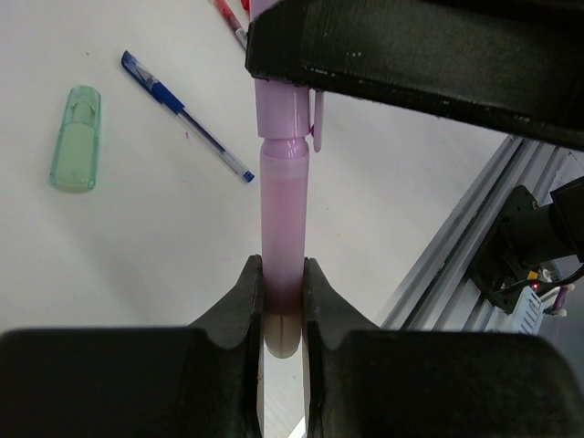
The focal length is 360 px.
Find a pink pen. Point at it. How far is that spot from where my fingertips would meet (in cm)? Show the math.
Where the fingertips would meet: pixel (288, 268), depth ≈ 14.9 cm
Pink pen: pixel (283, 104), depth ≈ 9.1 cm
Ahead = object depth − fingertip depth = 9.1 − 14.9 = -5.8 cm
Right of the fingertips ≈ -0.1 cm
Down from the fingertips ≈ -5.0 cm
Straight-line distance = √(ahead² + right² + down²) = √((-5.8)² + (-0.1)² + (-5.0)²) = 7.7 cm
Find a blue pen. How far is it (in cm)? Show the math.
Location: (159, 91)
Edges: (122, 57), (251, 179)
Size in pixels = √((251 − 122)² + (179 − 57)²) = 178 px
Actual size ≈ 14.6 cm
Distance from the camera = focal length × actual size / size in pixels = 360 × 14.6 / 178 = 29.5 cm
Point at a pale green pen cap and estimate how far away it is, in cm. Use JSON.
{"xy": [74, 168], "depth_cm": 24.1}
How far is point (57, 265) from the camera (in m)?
0.227
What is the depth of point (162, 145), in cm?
28.7
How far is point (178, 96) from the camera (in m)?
0.309
